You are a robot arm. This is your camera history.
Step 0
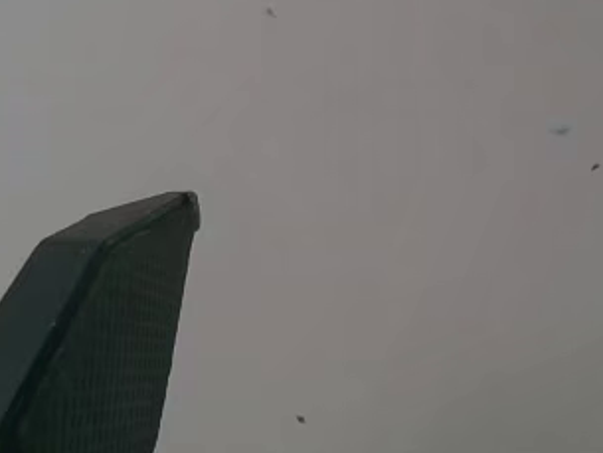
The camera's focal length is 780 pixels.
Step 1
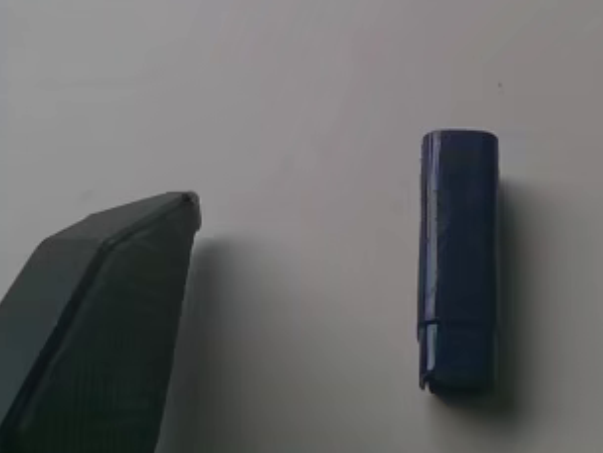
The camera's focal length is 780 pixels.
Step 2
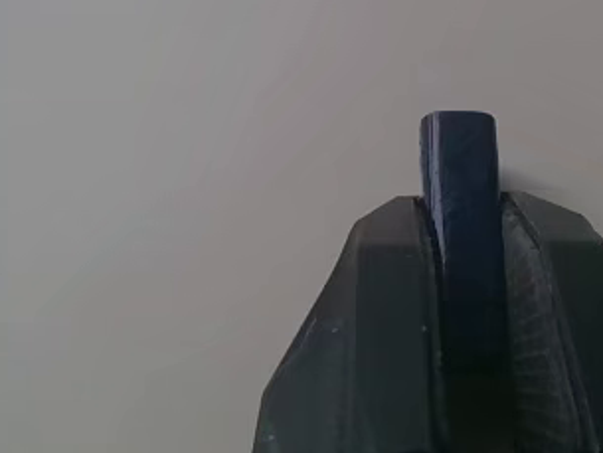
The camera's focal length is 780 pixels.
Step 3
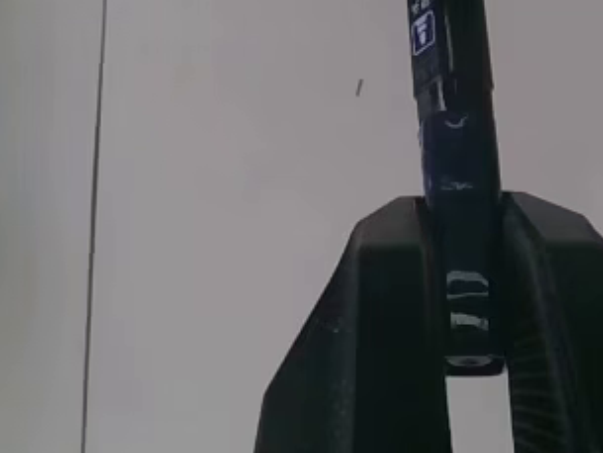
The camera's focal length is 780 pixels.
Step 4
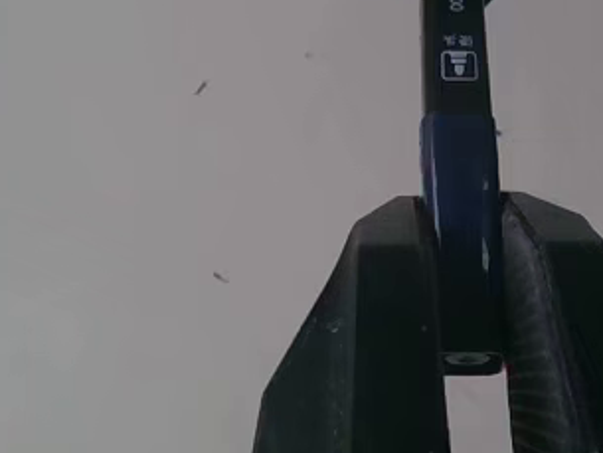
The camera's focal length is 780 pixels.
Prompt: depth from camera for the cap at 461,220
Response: about 9.5 cm

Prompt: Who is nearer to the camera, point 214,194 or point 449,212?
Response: point 449,212

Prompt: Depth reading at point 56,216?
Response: about 21.4 cm

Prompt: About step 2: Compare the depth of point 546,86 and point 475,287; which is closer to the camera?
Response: point 475,287

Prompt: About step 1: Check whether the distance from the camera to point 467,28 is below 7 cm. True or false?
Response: false

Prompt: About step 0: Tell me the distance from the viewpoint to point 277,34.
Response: about 19.3 cm

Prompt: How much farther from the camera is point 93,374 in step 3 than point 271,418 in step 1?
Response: 14.8 cm

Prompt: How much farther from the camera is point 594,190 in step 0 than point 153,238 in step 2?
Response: 5.6 cm

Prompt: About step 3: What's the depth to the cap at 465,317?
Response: about 9.0 cm

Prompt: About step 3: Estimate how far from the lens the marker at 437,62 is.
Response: about 9.8 cm

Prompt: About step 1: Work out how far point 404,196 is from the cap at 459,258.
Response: about 1.6 cm

